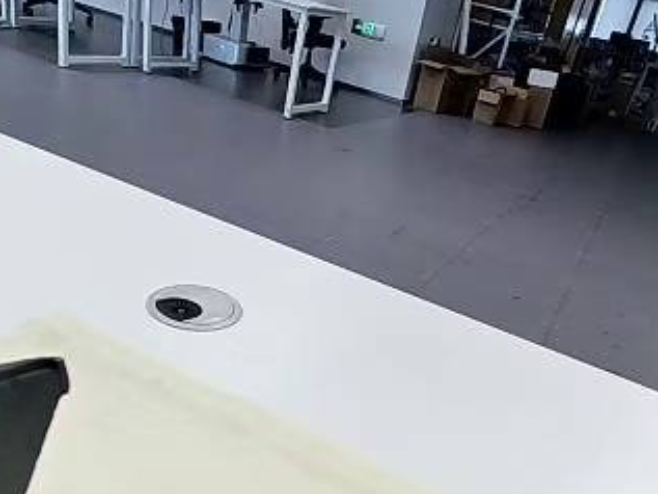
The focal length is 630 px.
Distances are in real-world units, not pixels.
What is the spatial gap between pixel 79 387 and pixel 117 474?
6.5cm

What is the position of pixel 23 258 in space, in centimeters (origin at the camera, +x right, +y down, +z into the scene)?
(-19.7, 0.9, 42.7)

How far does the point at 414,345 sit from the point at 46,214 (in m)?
0.292

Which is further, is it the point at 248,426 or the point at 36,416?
the point at 248,426

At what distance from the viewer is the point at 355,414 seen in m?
0.330

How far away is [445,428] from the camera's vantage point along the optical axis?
331 mm

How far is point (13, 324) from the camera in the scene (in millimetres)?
354

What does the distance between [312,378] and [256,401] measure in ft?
0.135

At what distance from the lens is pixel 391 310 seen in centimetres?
44.7

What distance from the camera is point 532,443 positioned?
1.085 ft

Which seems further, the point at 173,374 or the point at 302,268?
the point at 302,268

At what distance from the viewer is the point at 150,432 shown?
291 millimetres

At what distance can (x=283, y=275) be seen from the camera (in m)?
0.471

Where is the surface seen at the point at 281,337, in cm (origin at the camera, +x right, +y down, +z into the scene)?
(-3.0, 5.6, 38.9)

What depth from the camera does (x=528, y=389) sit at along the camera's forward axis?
1.244 feet

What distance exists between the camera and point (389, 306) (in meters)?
0.454

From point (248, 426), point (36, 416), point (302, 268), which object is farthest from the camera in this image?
point (302, 268)

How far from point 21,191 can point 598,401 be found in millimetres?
456

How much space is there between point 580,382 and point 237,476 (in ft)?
0.795

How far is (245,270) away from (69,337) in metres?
0.144

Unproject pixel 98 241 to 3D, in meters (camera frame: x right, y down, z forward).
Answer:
(-0.163, -0.002, 0.468)

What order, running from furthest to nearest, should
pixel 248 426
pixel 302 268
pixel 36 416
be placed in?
1. pixel 302 268
2. pixel 248 426
3. pixel 36 416
